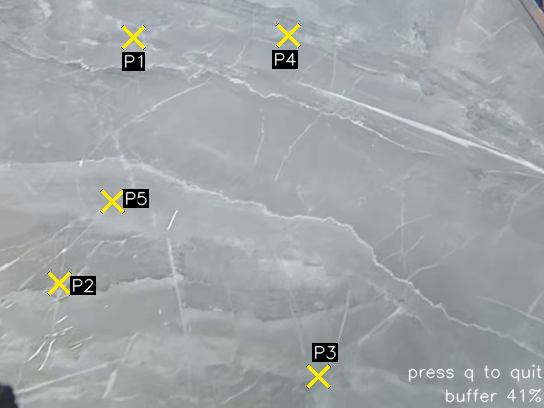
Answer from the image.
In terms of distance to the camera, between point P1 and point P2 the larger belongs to point P1.
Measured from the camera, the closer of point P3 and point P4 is point P3.
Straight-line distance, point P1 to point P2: 7 inches.
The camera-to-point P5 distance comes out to 13 inches.
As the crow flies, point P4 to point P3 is 9 inches.
